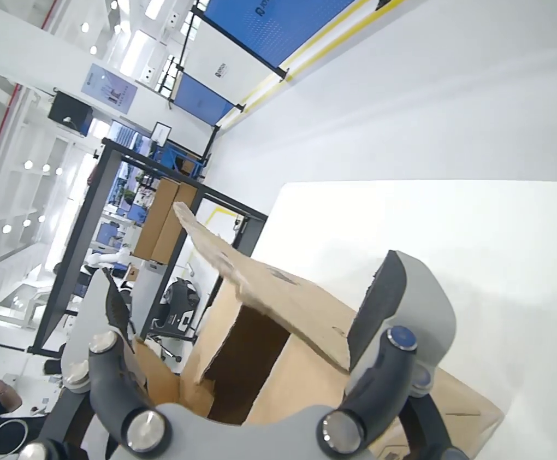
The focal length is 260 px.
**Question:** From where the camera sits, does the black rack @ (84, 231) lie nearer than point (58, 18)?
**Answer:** Yes

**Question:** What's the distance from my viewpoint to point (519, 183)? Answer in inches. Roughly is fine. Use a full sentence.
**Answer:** The z-distance from the camera to point (519, 183) is 11 in.

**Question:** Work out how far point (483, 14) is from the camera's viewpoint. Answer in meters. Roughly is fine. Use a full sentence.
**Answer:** The range from the camera to point (483, 14) is 1.20 m.

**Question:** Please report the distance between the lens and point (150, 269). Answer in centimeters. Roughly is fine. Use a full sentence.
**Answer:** Seen from the camera, point (150, 269) lies at a depth of 90 cm.

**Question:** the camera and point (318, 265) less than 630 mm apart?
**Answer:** Yes

